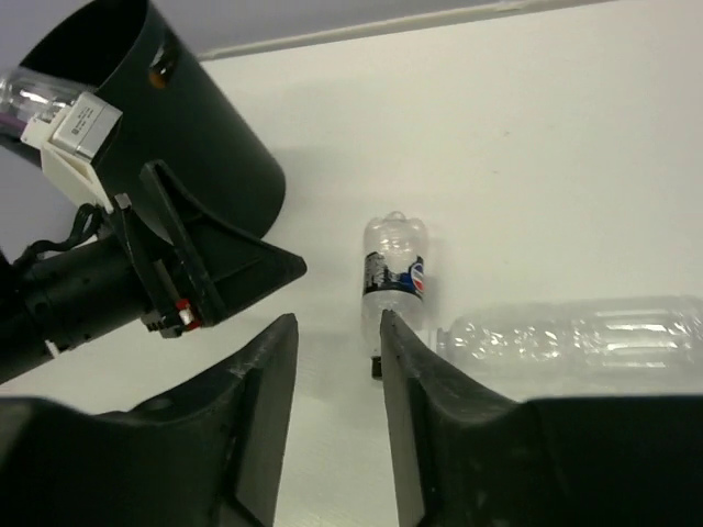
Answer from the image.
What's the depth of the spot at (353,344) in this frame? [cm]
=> 43 centimeters
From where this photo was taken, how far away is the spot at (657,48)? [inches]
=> 18 inches
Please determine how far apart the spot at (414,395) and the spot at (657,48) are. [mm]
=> 537 millimeters
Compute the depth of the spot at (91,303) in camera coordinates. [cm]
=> 24 centimeters
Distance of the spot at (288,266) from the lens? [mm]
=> 294 millimeters
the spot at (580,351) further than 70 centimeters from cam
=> no
